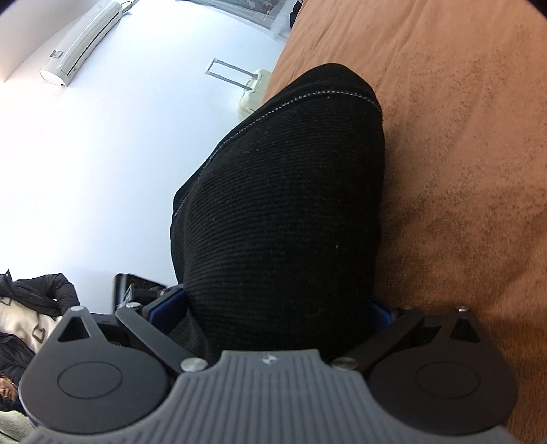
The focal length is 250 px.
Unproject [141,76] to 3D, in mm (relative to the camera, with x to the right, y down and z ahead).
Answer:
(-929, -1073, 1377)

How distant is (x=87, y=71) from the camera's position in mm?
1211

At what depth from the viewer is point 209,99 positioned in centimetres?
157.1

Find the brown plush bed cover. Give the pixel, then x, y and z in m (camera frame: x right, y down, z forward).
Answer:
(462,137), at (0.117, -0.057, 0.119)

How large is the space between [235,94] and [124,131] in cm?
81.2

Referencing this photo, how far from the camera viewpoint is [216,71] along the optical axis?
56.96 inches

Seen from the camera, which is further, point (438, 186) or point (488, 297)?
point (438, 186)

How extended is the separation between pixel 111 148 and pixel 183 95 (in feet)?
1.992

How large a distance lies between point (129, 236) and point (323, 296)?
5.119 ft

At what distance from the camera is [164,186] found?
1465 millimetres

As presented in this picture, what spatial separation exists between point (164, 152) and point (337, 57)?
1434 mm

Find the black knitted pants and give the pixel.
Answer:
(284, 205)

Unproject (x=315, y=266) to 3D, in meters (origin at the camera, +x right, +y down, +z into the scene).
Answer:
(0.015, 0.014, 0.093)

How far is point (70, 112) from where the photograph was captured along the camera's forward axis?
1.191 m

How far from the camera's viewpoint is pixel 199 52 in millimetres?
1532

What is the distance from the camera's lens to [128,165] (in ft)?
4.496

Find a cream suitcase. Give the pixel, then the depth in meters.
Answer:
(253,91), 1.480 meters

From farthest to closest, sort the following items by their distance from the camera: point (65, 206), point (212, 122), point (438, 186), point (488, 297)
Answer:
point (212, 122) > point (65, 206) > point (438, 186) > point (488, 297)

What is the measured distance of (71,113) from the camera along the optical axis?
1195mm
